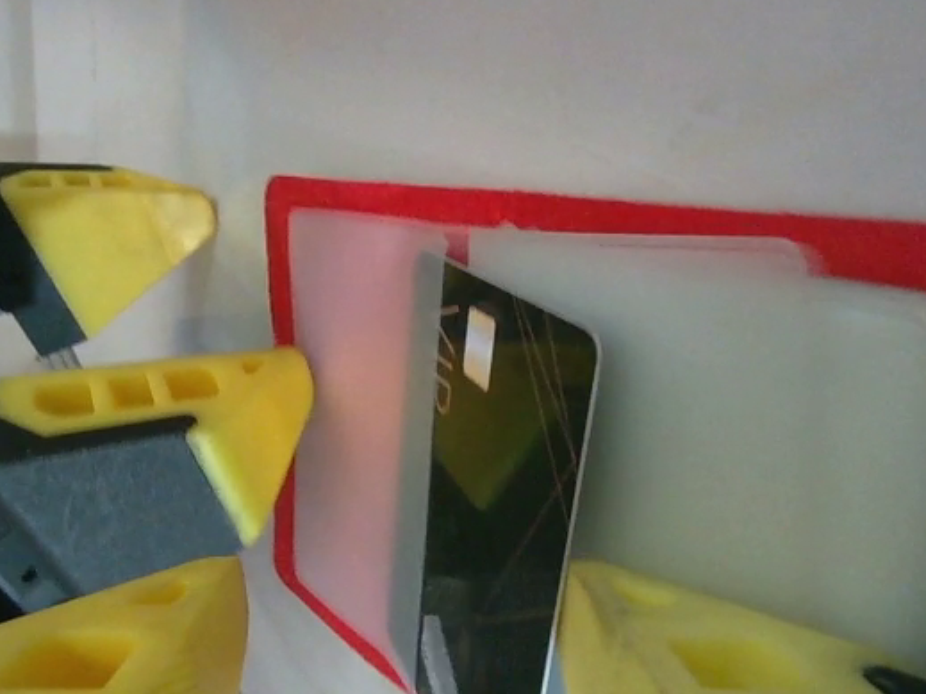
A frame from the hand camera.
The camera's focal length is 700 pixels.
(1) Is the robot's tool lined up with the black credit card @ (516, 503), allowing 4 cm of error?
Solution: Yes.
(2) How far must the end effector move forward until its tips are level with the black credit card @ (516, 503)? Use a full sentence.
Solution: The along-axis distance from the fingertips to the black credit card @ (516, 503) works out to 2.3 cm.
